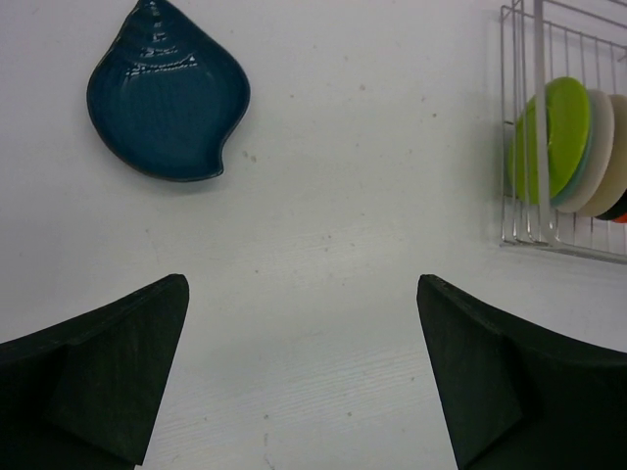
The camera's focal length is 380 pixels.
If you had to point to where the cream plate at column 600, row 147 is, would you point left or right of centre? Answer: right
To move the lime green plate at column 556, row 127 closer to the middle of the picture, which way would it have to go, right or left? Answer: left
